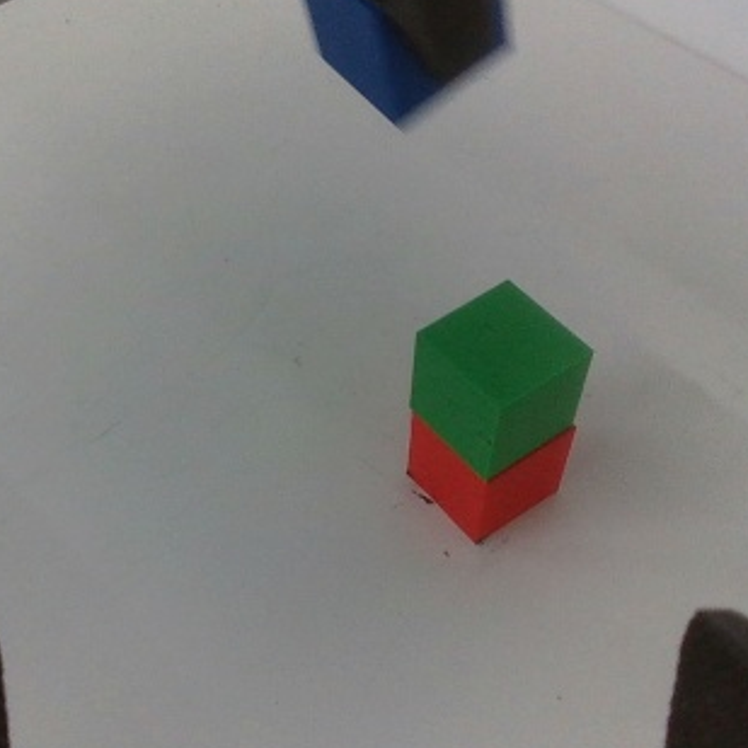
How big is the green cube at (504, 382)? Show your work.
Actual size: about 6.9 cm
Edges: (439, 319), (557, 433)
Size in the image = sqrt((557 - 439)^2 + (433 - 319)^2) = 164 px
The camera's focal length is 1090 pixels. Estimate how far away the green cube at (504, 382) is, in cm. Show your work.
Depth = focal length * actual size / size in the image = 1090 * 6.9 / 164 = 45.9 cm
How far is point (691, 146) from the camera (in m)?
0.64
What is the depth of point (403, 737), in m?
0.44
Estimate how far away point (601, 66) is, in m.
0.69
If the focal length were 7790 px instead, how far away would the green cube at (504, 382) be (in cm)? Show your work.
Depth = focal length * actual size / size in the image = 7790 * 6.9 / 164 = 327.8 cm
